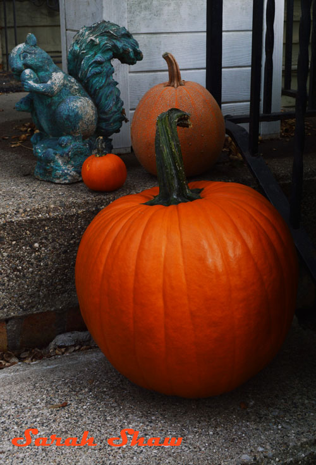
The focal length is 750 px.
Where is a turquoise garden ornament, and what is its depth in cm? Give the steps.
Position in the image: (73, 97)
Edge pixels: (47, 180), (98, 22)
Size in the image = sqrt((98 - 47)^2 + (180 - 22)^2) = 166 px
Actual size: about 28.7 cm
Distance = focal length * actual size / size in the image = 750 * 28.7 / 166 = 129.7 cm
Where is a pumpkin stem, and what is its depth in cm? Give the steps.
Position in the image: (170, 161)
Edge pixels: (170, 108), (173, 204)
Size in the image = sqrt((173 - 170)^2 + (204 - 108)^2) = 96 px
Actual size: about 13.1 cm
Distance = focal length * actual size / size in the image = 750 * 13.1 / 96 = 102.3 cm
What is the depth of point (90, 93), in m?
1.313
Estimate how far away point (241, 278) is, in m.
0.957
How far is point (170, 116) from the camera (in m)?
1.024
